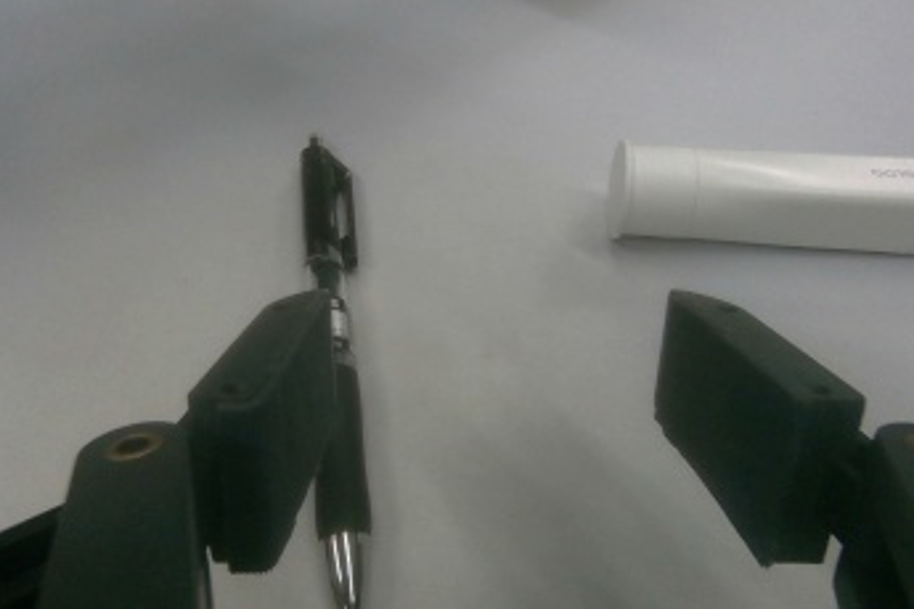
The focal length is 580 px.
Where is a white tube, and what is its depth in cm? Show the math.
Position in the image: (875, 205)
Opposite edges: (798, 243), (802, 153)
Apparent size = √((802 − 798)² + (243 − 153)²) = 90 px
Actual size ≈ 2.3 cm
Distance = focal length × actual size ÷ apparent size = 580 × 2.3 ÷ 90 = 14.8 cm
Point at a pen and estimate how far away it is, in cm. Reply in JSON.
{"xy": [329, 194], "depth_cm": 17.6}
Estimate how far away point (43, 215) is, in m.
0.192
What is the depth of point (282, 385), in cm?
7.1
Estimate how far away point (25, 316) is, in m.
0.165
